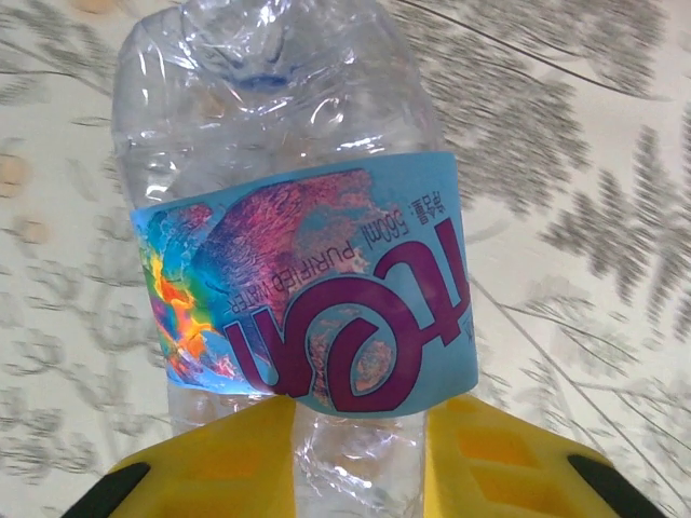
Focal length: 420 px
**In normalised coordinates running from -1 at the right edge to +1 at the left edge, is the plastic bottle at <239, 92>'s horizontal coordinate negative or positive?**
positive

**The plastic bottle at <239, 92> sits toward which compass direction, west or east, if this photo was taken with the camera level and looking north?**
west

